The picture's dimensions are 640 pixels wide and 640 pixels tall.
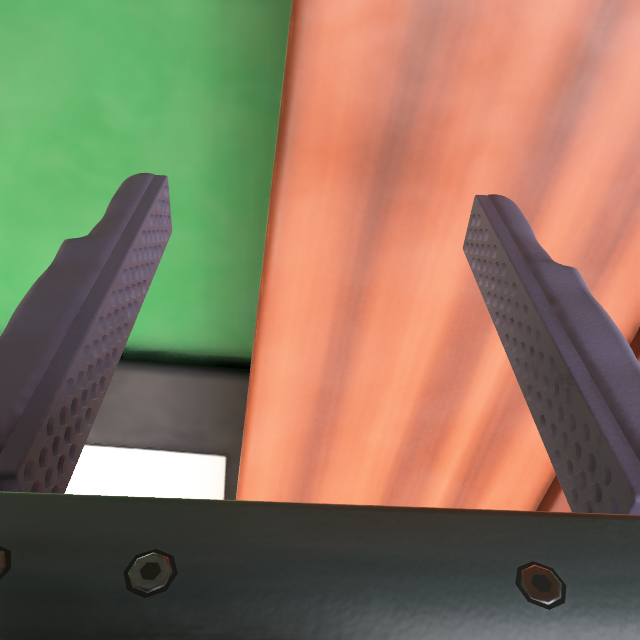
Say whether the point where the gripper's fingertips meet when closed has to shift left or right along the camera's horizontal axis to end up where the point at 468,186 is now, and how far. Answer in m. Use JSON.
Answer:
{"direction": "right", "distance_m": 0.048}

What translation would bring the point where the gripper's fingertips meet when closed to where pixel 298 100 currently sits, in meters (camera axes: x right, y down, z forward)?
(-0.007, -0.036, 0.016)

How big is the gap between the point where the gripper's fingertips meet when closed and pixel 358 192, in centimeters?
3.7

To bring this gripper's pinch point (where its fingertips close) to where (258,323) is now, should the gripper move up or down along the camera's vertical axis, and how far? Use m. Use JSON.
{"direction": "down", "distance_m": 0.031}

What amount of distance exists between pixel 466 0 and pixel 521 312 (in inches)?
3.79

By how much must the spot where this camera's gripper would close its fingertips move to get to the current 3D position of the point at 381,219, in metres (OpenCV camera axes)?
(0.020, -0.005, 0.039)

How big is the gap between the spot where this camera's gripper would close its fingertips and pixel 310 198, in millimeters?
36

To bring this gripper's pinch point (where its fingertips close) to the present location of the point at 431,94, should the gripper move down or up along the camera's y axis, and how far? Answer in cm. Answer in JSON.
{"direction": "up", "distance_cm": 3.8}

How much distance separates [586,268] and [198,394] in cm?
19.9

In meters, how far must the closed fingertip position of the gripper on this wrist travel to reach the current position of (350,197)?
0.04

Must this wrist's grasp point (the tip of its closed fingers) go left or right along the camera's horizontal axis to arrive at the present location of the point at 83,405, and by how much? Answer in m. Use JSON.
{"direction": "left", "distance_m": 0.040}

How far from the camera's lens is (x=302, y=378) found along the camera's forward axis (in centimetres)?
24.5

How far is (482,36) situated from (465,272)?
0.08 meters

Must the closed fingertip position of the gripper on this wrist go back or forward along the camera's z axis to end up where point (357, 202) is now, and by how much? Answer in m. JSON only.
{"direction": "forward", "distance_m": 0.035}

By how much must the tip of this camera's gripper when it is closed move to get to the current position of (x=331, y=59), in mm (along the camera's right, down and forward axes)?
(3, -46, 9)

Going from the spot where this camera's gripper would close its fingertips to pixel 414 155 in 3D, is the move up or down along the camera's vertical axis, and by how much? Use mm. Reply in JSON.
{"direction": "up", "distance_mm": 23}

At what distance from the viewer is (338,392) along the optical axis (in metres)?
0.25

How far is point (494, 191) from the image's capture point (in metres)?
0.20

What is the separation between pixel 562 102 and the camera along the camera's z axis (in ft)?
0.60

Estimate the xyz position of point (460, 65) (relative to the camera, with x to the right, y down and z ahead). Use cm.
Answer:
(4.1, -7.4, 17.6)
